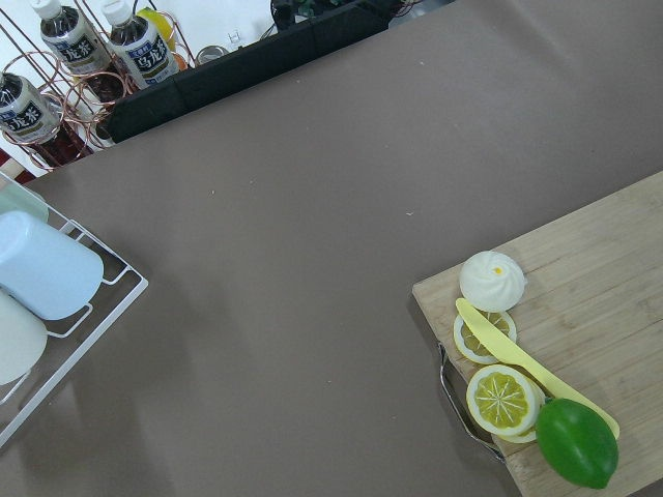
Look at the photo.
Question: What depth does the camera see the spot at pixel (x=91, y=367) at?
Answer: About 501 mm.

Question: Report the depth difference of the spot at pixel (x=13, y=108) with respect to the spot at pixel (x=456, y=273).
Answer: That's about 88 mm.

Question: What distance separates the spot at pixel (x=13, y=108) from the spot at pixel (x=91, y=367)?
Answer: ~325 mm

